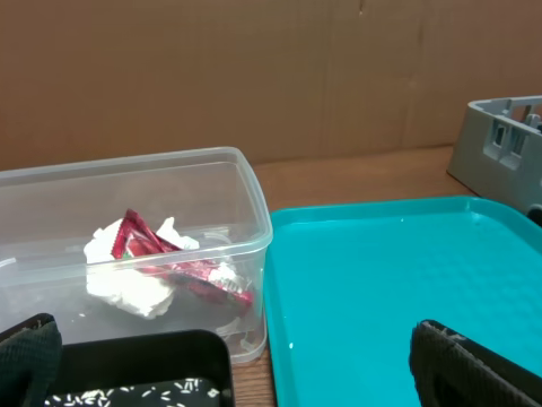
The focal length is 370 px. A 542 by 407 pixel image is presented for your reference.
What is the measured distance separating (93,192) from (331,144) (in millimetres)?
397

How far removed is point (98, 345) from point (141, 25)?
17.13 inches

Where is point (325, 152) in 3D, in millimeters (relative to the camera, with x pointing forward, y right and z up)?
(639, 92, 88)

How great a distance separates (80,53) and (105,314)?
42.2 cm

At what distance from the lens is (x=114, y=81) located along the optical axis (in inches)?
20.83

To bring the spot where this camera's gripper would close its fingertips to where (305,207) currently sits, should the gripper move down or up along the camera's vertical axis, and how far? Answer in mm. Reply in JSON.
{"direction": "up", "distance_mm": 29}

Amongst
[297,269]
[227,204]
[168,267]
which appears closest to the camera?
[168,267]

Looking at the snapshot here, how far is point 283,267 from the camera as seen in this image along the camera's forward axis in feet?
1.256

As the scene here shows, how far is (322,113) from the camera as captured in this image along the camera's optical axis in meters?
0.603

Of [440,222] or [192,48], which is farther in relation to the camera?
[192,48]

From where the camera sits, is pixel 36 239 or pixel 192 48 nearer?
pixel 36 239

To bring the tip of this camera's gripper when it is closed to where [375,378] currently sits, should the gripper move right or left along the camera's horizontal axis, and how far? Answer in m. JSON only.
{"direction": "right", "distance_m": 0.085}

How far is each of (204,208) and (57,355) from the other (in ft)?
1.086

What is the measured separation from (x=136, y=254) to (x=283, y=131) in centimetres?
36.7

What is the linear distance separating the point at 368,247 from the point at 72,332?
29.8 cm

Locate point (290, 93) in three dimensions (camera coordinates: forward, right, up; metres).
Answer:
(0.579, 0.030, 0.172)

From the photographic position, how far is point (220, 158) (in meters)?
0.386

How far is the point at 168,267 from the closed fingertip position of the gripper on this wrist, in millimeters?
153

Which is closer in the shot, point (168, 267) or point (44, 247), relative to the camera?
point (168, 267)

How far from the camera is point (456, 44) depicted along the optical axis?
0.584m

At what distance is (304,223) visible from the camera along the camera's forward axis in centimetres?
45.1

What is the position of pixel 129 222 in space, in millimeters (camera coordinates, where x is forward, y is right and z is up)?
(311, -124, -16)

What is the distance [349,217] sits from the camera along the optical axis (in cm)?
45.8

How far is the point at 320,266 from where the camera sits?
0.382m

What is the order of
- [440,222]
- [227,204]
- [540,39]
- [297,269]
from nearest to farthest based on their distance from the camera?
1. [297,269]
2. [227,204]
3. [440,222]
4. [540,39]

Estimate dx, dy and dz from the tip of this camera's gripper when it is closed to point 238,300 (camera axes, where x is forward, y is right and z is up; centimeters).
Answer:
(17.2, -1.4, -3.7)

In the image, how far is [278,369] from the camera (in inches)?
10.42
